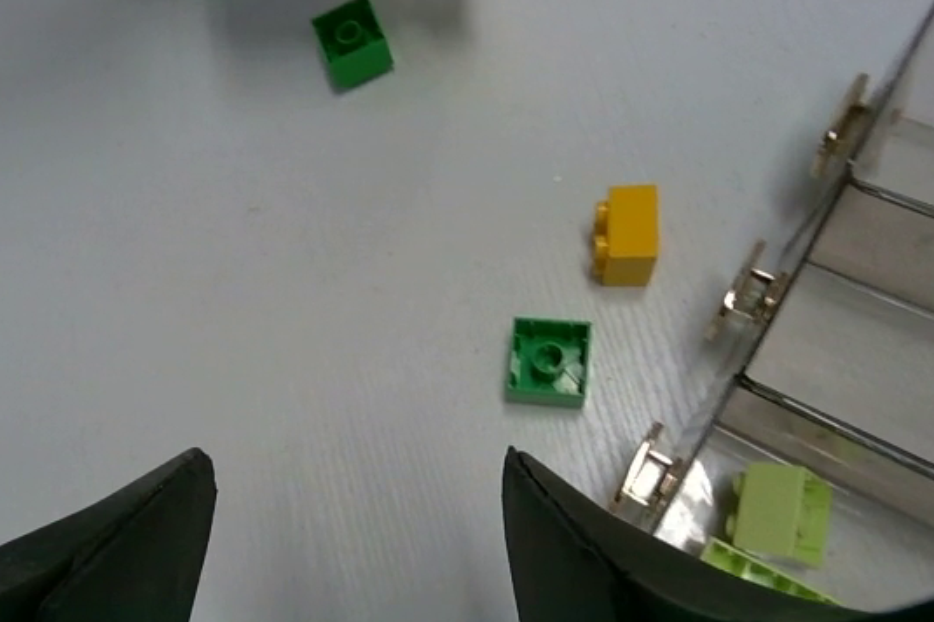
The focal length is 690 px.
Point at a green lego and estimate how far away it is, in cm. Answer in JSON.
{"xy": [549, 362], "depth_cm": 28.7}
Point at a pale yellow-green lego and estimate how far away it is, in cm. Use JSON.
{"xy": [782, 514], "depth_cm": 23.1}
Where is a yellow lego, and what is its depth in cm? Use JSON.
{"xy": [627, 234], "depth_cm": 27.2}
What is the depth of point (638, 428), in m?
0.284
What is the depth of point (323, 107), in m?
0.357
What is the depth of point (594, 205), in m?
0.311
